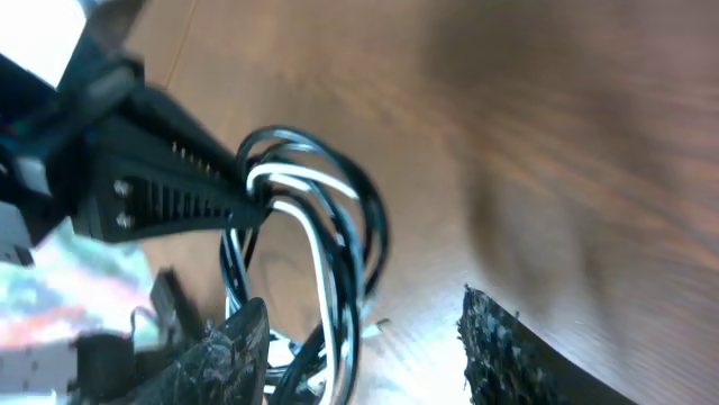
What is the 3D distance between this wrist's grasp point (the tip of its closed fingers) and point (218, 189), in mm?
106

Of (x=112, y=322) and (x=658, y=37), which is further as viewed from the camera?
(x=112, y=322)

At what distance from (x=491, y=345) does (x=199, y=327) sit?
21.55 inches

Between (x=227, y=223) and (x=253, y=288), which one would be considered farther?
(x=253, y=288)

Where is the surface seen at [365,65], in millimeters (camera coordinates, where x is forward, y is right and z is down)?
(393, 10, -146)

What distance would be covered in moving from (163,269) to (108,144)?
57.5 centimetres

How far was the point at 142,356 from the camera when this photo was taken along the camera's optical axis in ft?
1.56

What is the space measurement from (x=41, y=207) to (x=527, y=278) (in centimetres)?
27.3

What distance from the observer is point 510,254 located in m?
0.26

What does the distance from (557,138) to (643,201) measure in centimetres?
6.5

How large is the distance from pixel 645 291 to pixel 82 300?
3.903ft

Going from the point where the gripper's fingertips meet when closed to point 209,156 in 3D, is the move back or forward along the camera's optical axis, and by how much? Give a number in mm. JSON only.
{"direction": "forward", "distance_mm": 79}

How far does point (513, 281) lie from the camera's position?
255mm

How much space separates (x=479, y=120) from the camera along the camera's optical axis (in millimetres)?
293

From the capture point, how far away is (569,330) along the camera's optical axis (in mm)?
228

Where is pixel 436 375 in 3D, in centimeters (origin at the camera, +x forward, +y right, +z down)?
(28.2, 6.2, 13.5)

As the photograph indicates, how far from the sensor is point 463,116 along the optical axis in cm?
30.3

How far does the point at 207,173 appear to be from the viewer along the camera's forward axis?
0.551ft

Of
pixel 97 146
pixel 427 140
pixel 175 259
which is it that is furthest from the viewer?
pixel 175 259

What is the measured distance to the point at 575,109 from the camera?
0.807 ft

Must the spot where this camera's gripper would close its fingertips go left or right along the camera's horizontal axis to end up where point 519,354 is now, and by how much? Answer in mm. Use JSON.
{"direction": "right", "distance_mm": 34}

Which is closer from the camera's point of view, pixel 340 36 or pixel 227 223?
pixel 227 223

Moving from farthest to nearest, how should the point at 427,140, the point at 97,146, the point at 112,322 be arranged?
the point at 112,322 > the point at 427,140 > the point at 97,146

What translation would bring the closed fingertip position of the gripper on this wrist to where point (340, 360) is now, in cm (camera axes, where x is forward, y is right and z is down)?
(4.5, -0.6, 2.6)

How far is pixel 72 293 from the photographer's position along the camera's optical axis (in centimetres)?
93.6

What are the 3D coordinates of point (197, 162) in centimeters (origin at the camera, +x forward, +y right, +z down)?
(16.8, -7.4, -1.8)

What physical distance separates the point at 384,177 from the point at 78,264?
3.073ft
